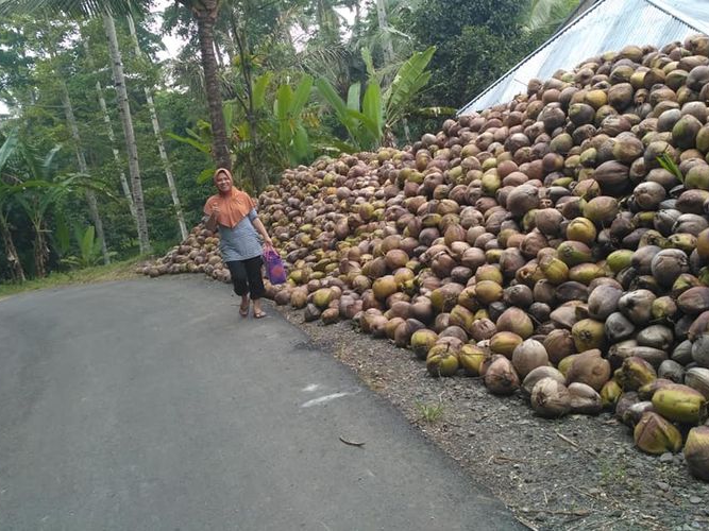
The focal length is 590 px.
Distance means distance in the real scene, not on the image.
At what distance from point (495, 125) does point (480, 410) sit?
356cm

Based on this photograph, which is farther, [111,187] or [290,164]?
[111,187]

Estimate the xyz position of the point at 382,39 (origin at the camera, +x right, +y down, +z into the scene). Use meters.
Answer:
(0.90, -7.34, 19.17)

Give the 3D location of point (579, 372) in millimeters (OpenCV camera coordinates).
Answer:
(1123, 532, 2921)

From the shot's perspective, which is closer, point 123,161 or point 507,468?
point 507,468

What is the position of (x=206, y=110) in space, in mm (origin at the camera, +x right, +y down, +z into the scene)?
(-4716, -4940, 18953)

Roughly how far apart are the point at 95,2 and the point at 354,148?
16.1ft

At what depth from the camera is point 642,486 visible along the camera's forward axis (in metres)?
2.25

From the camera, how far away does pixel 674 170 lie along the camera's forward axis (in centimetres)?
344

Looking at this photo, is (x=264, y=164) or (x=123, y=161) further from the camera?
(x=123, y=161)

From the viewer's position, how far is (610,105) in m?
4.54

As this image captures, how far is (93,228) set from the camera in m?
17.4

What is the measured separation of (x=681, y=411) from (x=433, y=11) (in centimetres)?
1536

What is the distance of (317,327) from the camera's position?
5140 millimetres

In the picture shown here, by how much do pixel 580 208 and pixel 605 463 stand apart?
5.97ft

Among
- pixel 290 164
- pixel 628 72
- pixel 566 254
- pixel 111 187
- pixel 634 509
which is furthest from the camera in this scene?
pixel 111 187

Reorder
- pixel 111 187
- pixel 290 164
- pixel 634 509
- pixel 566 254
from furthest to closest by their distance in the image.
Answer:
pixel 111 187 → pixel 290 164 → pixel 566 254 → pixel 634 509

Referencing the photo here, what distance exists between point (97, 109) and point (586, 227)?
20980 mm

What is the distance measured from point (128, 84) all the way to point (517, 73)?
13461mm

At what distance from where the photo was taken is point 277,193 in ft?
30.0

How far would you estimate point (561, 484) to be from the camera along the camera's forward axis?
7.77ft

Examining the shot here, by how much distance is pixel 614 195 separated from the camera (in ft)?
12.5

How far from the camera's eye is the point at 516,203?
13.6 feet
